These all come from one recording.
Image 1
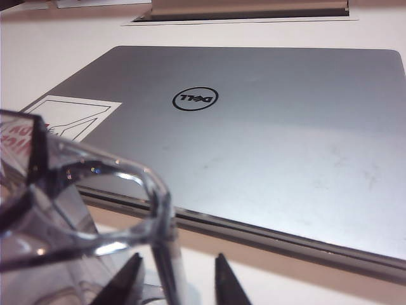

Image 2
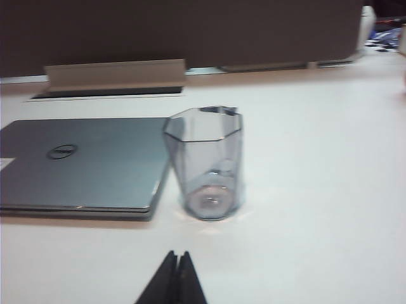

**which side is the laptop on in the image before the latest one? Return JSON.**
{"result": "right"}

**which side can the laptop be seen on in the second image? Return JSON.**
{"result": "left"}

